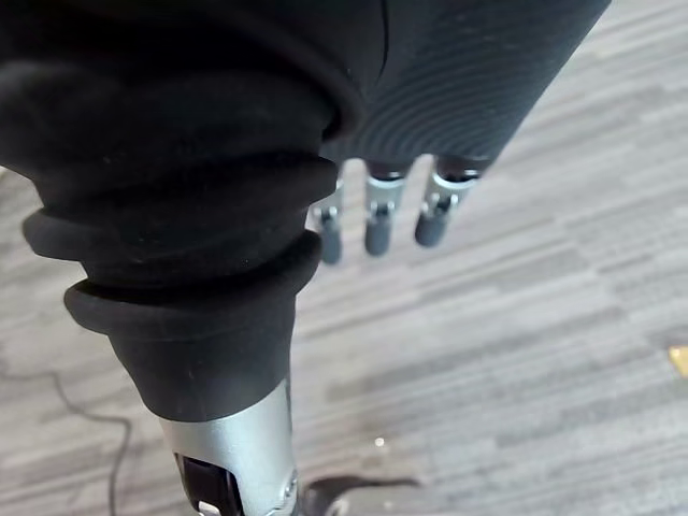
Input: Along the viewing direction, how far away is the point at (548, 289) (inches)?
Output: Its depth is about 22.8 in.
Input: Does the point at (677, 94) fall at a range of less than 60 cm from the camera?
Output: no
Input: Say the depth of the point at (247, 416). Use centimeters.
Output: That's 8.9 cm.
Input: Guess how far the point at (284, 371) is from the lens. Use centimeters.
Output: 9.3 cm, roughly.
